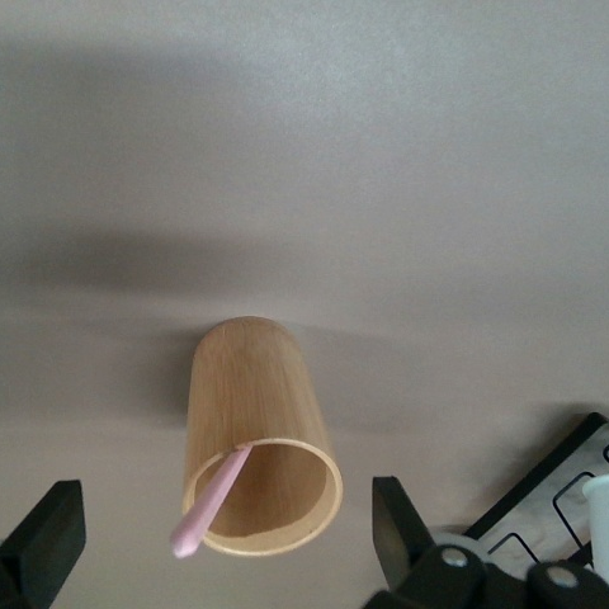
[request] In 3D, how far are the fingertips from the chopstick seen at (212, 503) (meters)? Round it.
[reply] 0.01
